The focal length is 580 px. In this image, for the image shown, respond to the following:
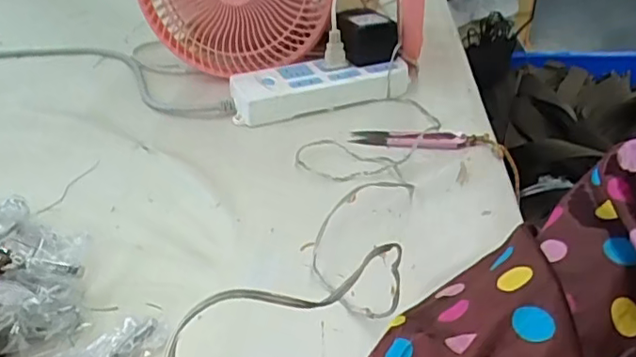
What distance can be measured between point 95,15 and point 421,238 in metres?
0.748

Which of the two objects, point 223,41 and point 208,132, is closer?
point 208,132

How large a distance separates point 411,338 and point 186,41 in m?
0.504

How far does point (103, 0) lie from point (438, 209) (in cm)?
76.4

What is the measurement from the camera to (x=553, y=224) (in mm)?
310

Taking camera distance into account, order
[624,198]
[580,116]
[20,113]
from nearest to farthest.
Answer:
[624,198] < [20,113] < [580,116]

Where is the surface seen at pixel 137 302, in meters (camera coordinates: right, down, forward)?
(-0.114, 0.079, 0.370)

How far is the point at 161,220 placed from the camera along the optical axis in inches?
17.36

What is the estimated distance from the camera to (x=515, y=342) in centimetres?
24.4

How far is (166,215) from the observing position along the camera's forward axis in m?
0.445

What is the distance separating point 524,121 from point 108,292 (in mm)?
775

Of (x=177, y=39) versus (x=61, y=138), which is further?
(x=177, y=39)

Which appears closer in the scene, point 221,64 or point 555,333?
point 555,333

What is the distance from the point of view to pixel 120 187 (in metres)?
0.485

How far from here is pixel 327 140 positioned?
52.3 cm

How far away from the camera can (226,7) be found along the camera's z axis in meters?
0.647

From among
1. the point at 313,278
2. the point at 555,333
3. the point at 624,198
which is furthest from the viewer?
the point at 313,278

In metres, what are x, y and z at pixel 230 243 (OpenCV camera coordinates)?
(-0.062, 0.047, 0.415)

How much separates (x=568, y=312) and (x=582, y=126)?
0.687m

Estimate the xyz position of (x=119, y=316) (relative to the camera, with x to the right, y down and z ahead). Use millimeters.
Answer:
(-123, 85, 361)

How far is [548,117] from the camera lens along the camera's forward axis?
3.208 feet

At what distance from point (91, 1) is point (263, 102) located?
58.3 centimetres

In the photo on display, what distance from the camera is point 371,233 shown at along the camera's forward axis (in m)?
0.407
